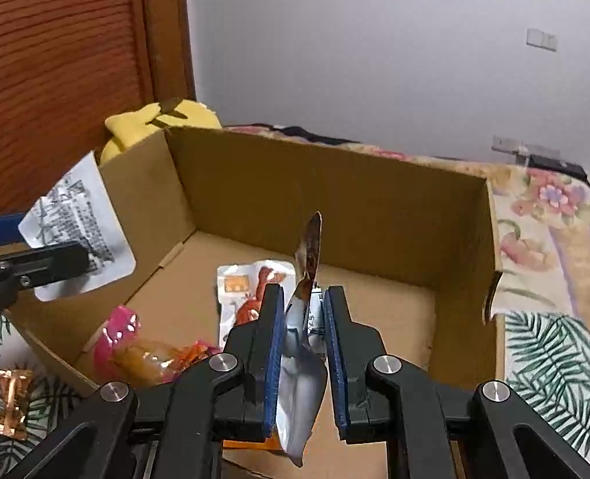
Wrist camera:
depth at the spot at (x=146, y=67) (m):
0.968
extra camera distance the slatted wooden wardrobe at (x=22, y=22) compared to the spot at (x=101, y=418) (m):
0.469
measured depth of the spot at (x=439, y=275) (m):
0.309
more remote of the spot at (x=189, y=71) and the spot at (x=547, y=301):
spot at (x=189, y=71)
depth at the spot at (x=58, y=74) (m):
0.690
viewer distance to the spot at (x=103, y=28) (m):
0.768
